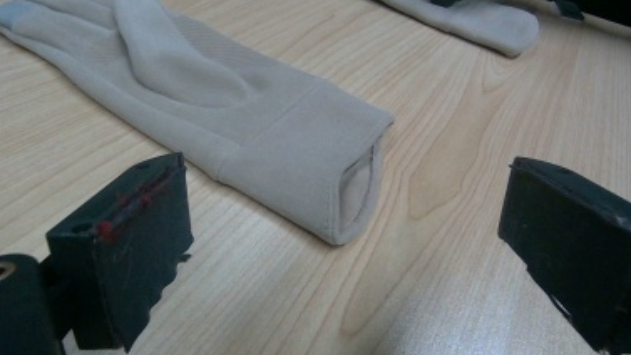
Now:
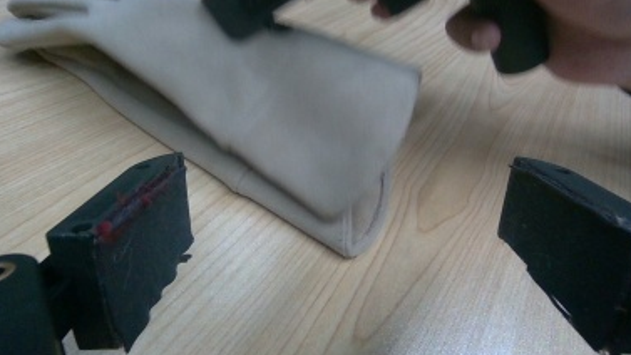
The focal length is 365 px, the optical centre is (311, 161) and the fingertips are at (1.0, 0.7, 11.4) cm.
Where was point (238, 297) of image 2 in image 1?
[218, 291]
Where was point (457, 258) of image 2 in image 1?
[450, 246]
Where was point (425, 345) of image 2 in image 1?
[417, 338]
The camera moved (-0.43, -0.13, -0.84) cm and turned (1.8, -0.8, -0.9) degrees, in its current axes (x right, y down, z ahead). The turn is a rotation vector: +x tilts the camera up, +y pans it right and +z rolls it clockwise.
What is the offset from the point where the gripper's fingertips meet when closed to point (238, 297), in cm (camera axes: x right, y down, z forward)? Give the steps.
Match in image 1: (218, 291)
Lens distortion: small
Without the rotation = (218, 291) rotated by (-1.8, 0.8, 0.9) degrees = (220, 302)
Parallax in x = 220 - 238 = -18 px
Pixels from centre = 220 - 311 = -91 px
Depth = (focal length * move right - pixels from centre * move ahead) / parallax = (365 * (-0.43) - (-91) * (-0.84)) / (-18) = (-156.95 - 76.44) / (-18) = -233.39 / (-18) = 13.0 cm
Right of the camera = (x - centre x) * depth / focal length = (238 - 311) * 13.0 / 365 = -2.6 cm
Down from the camera = (y - centre y) * depth / focal length = (297 - 161) * 13.0 / 365 = 4.8 cm
From the fingertips = (right, down, depth) - fingertips = (-2.6, 4.8, 13.0) - (1.0, 0.7, 11.4) = (-3.6, 4.1, 1.6) cm
Between the fingers? no
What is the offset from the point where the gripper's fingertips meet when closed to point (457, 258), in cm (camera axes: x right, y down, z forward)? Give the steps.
Match in image 1: (450, 246)
Lens distortion: small
Without the rotation = (450, 246) rotated by (-1.8, 0.8, 0.9) degrees = (456, 261)
Parallax in y = 261 - 258 = 3 px, too small to triangulate
Depth ≈ 15.3 cm
Right of the camera = (x - centre x) * depth / focal length = (457 - 311) * 15.3 / 365 = 6.1 cm
Down from the camera = (y - centre y) * depth / focal length = (258 - 161) * 15.3 / 365 = 4.1 cm
From the fingertips = (right, down, depth) - fingertips = (6.1, 4.1, 15.3) - (1.0, 0.7, 11.4) = (5.1, 3.4, 3.9) cm
Between the fingers? no
